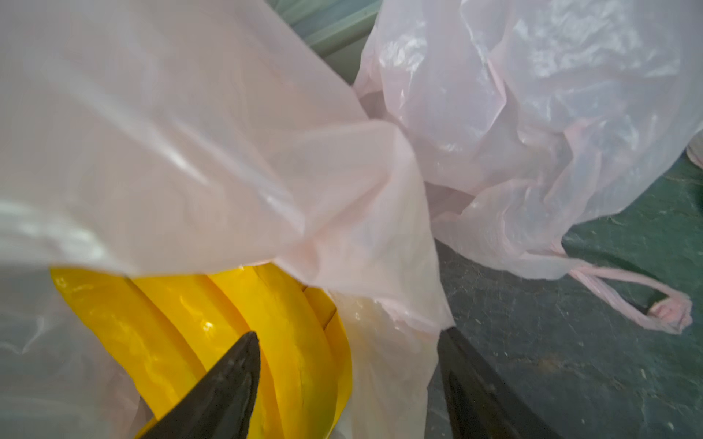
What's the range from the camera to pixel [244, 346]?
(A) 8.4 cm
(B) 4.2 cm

(A) 8.4 cm

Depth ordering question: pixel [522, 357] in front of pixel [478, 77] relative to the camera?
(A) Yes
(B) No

(B) No

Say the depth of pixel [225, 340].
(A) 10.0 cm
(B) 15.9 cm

(B) 15.9 cm

